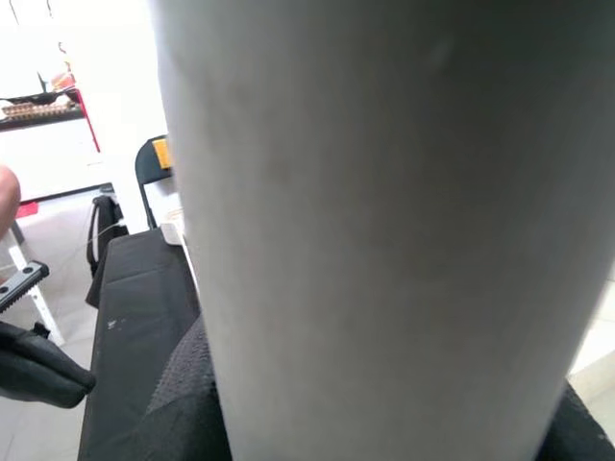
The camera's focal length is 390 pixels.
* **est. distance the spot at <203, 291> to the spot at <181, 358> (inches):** 0.8
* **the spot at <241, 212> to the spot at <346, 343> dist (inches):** 0.9
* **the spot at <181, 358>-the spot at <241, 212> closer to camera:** spot at <241, 212>
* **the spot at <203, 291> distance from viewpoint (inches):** 2.5
